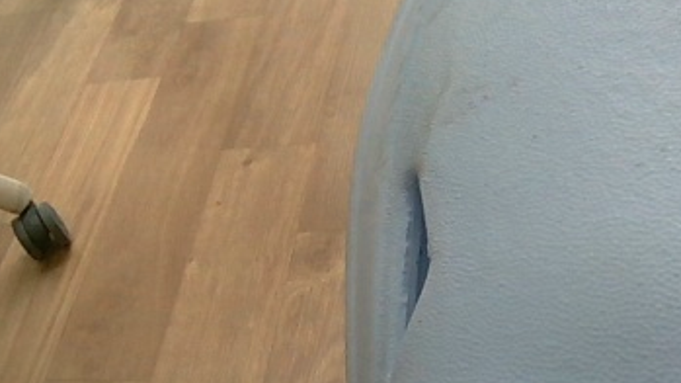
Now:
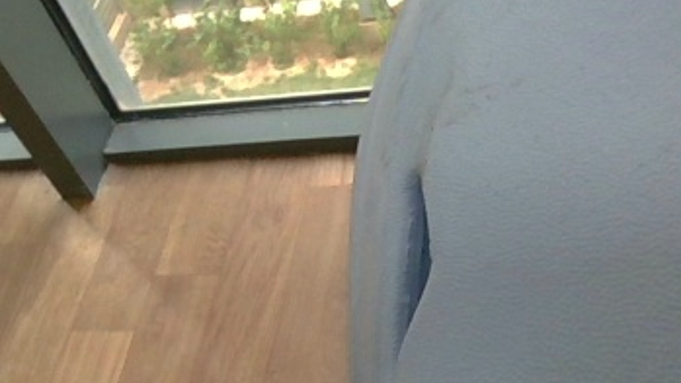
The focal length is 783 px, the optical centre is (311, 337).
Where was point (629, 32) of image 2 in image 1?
moved
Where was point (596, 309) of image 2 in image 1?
moved
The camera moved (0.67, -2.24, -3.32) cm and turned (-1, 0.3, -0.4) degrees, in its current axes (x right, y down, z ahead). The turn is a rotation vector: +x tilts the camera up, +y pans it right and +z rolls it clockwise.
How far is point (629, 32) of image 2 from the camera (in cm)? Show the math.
Same point in image 1: it moved, so can't triangulate
Depth ≈ 9.1 cm
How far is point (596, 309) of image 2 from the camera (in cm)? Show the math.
Same point in image 1: it moved, so can't triangulate
Depth ≈ 7.1 cm
